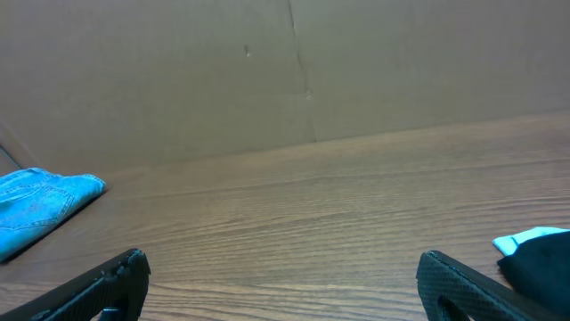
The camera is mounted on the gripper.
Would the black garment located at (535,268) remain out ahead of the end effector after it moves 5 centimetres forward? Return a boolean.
True

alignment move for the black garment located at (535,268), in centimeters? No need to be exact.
Move 21 centimetres to the right and 11 centimetres down.

